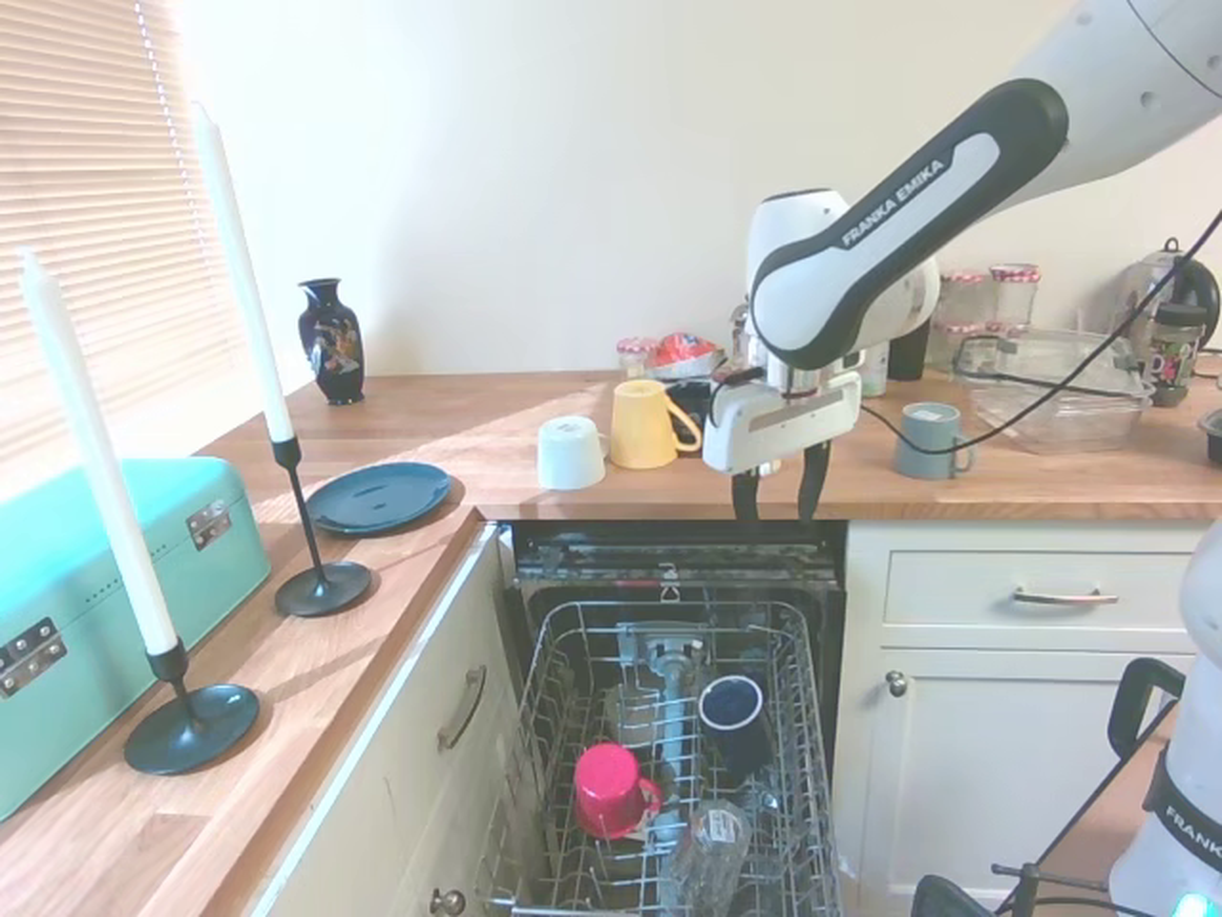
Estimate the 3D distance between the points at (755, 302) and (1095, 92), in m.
0.252
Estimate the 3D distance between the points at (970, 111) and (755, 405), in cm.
31.4
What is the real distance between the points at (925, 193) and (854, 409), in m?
0.340
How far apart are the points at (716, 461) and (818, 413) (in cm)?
13.4
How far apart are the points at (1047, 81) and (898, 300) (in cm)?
18.6
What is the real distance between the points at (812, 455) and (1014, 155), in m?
0.399
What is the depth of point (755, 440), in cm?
74.8
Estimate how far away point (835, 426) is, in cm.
81.3
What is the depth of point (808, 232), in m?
0.676
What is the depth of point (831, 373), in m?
0.750
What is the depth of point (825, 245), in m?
0.563
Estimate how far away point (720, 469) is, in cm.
73.8
